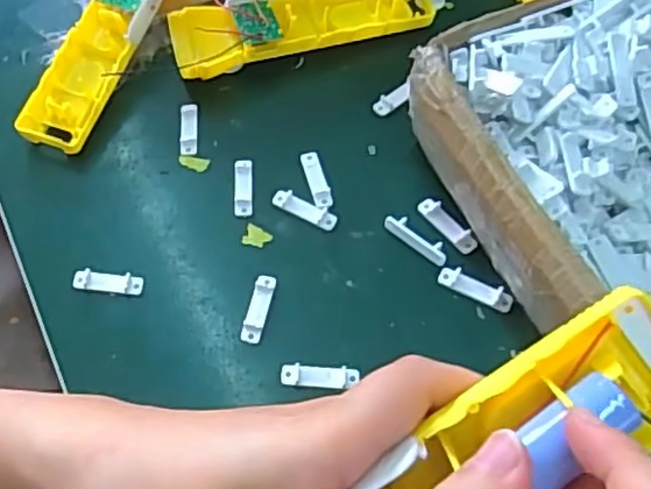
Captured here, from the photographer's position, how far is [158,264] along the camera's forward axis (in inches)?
15.26

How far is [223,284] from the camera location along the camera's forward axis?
383 millimetres

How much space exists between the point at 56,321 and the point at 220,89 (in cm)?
17.7

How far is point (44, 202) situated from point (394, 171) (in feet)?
0.67

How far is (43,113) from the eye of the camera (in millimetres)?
420

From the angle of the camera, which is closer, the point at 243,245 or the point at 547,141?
the point at 547,141

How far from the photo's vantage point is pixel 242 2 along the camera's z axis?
17.85 inches

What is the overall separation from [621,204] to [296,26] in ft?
0.70

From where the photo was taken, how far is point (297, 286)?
1.266ft

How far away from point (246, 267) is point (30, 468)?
0.18m

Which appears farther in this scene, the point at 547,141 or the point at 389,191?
the point at 389,191

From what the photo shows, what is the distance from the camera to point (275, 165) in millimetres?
420

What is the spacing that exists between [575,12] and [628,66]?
0.04 m

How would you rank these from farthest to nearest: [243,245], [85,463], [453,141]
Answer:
1. [243,245]
2. [453,141]
3. [85,463]

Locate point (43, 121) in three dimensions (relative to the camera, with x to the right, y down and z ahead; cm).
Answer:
(-16.9, -7.4, 42.0)

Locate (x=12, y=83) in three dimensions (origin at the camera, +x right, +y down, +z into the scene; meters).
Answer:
(-0.201, -0.103, 0.445)

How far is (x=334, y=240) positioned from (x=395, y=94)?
104 millimetres

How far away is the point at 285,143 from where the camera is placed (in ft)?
1.41

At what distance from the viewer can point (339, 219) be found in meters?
0.41

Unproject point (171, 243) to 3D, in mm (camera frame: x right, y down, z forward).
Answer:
(-84, 0, 396)

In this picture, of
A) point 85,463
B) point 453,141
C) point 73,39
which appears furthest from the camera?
point 73,39

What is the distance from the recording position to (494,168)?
0.33 meters
